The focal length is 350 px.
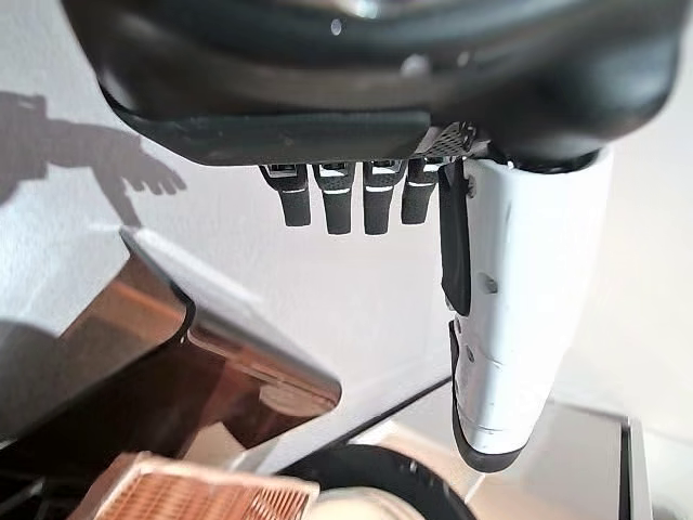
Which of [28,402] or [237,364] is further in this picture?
[28,402]

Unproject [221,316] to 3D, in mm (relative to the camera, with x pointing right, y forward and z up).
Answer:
(-135, 350, -64)

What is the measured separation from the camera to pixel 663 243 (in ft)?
3.566

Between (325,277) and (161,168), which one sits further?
(325,277)

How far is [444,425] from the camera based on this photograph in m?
1.197

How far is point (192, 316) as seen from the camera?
0.313 meters

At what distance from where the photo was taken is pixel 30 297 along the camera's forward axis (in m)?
0.494

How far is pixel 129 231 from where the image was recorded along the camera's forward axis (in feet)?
1.882

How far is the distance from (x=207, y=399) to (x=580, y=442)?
1.272 metres

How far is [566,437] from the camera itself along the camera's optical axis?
1.180 metres

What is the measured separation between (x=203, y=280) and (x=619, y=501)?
1156mm

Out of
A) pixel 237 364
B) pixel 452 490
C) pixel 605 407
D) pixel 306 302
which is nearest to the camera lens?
pixel 237 364

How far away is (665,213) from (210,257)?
1288mm

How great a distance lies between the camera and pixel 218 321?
1.115ft

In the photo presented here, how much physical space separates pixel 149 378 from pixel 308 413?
8.87 inches

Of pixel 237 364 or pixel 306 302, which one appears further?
pixel 306 302

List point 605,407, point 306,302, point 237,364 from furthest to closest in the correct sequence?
point 605,407 > point 306,302 > point 237,364

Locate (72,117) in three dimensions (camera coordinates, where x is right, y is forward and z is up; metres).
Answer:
(-0.408, 0.502, 0.194)

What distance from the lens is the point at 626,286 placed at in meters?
1.168

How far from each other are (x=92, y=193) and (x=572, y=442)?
145.7cm

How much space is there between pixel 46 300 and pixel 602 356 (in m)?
1.572

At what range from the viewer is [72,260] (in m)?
0.523

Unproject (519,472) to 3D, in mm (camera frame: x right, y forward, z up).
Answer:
(449, 969, -609)
